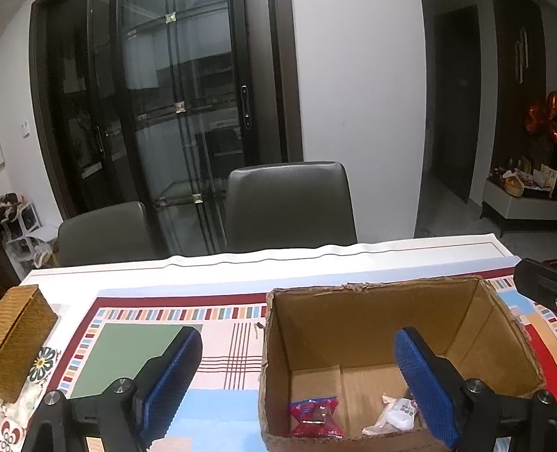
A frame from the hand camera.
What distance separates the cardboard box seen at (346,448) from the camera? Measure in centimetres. 13.8
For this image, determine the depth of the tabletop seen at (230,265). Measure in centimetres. 57.4
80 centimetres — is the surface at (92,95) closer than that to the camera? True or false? False.
